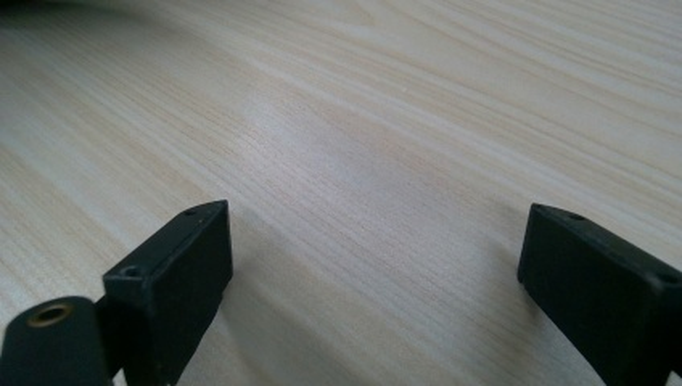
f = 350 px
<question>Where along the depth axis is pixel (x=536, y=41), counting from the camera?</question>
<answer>Somewhere near 15.0 centimeters.</answer>
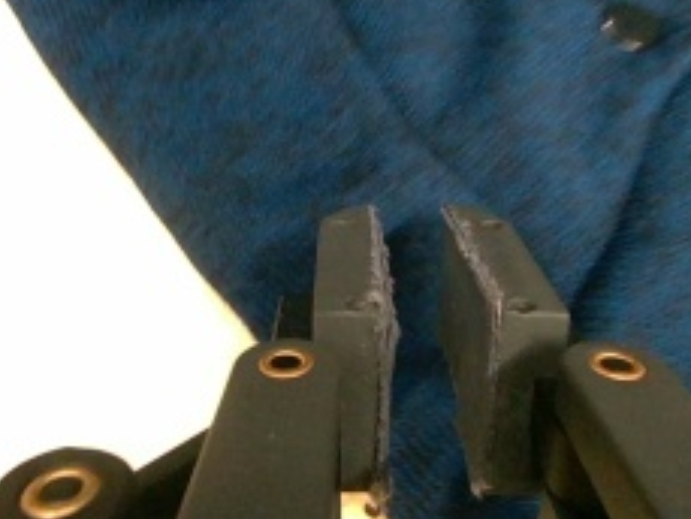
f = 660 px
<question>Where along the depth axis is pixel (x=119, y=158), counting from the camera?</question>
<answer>Somewhere near 12.5 centimeters.</answer>
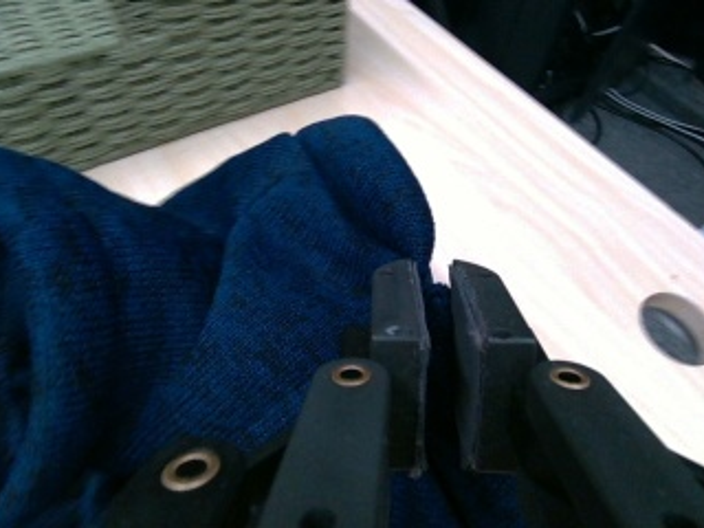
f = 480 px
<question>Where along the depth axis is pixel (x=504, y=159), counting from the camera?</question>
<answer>Somewhere near 35.2 centimeters.</answer>
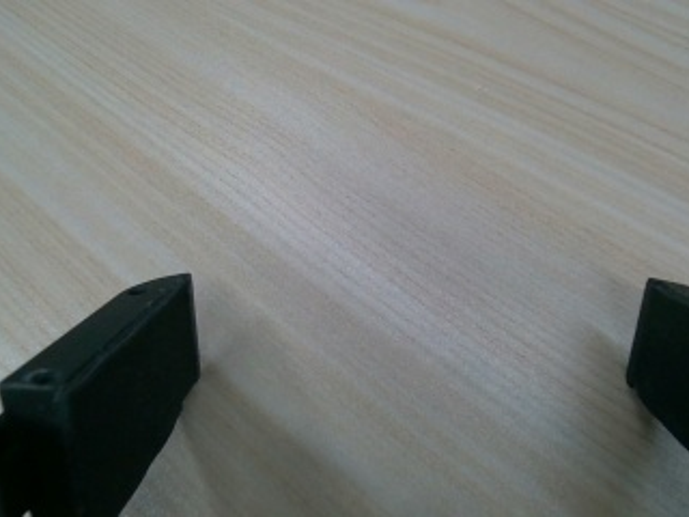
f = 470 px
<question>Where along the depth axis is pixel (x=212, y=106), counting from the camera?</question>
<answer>Somewhere near 13.7 centimeters.</answer>
